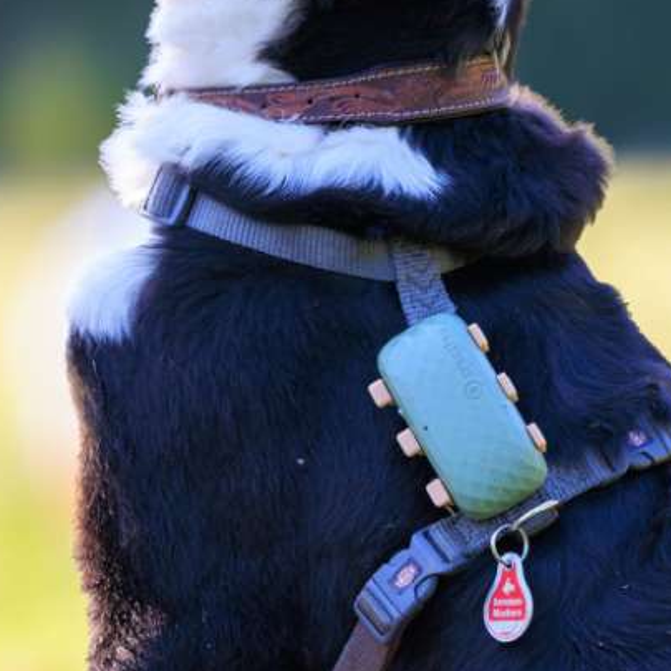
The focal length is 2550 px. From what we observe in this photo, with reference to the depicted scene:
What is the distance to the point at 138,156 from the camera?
3333mm

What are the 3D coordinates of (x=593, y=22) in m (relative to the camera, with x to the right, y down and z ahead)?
(2.21, -2.68, 21.68)

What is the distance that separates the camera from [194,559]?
3.06m

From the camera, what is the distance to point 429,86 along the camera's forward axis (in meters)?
3.25

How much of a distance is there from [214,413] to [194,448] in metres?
0.05

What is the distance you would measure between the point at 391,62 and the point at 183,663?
0.82 m

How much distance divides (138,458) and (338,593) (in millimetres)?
296

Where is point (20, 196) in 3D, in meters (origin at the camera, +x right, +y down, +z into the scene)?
(-2.71, -1.20, 22.09)

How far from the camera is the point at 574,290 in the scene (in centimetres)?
320

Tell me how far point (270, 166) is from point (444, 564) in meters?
0.56

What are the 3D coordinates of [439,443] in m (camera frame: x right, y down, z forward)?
(0.12, 0.12, 2.94)

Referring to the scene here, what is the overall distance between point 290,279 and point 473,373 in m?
0.30

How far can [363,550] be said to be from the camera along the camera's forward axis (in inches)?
119

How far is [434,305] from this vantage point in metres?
3.10

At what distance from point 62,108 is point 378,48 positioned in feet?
63.6

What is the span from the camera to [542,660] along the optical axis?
292cm

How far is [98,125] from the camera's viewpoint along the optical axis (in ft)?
74.0

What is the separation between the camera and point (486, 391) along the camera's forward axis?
116 inches
